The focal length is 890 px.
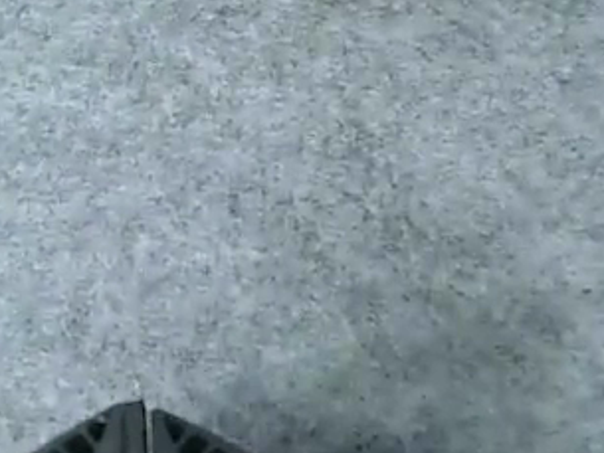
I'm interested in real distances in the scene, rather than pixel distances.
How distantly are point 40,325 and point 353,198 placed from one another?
78 millimetres

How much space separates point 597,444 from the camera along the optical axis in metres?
0.19

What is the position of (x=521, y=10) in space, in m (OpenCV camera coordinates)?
(0.058, -0.057, 0.251)

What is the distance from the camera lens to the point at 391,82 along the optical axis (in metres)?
0.23

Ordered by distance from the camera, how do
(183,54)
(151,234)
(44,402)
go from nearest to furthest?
(44,402)
(151,234)
(183,54)

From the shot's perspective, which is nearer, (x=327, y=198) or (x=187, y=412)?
(x=187, y=412)

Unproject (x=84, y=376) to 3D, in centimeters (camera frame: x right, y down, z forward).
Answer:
(-4.6, 3.2, 18.3)

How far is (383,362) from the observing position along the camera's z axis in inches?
7.55

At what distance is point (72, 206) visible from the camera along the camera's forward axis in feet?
0.67

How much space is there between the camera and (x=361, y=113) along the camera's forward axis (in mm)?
228

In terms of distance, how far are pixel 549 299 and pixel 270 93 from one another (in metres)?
0.08

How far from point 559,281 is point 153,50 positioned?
11.5 centimetres

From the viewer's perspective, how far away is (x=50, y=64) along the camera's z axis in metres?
0.23

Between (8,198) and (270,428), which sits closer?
(270,428)

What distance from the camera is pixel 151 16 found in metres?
0.24

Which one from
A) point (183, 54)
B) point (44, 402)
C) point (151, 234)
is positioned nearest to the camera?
point (44, 402)

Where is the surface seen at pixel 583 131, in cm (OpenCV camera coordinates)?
(6.8, -2.3, 23.1)

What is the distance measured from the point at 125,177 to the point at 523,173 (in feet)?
0.31

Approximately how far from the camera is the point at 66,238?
7.88 inches

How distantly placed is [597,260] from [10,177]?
13.7 cm

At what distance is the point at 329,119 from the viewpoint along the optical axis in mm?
226

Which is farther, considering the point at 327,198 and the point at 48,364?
the point at 327,198
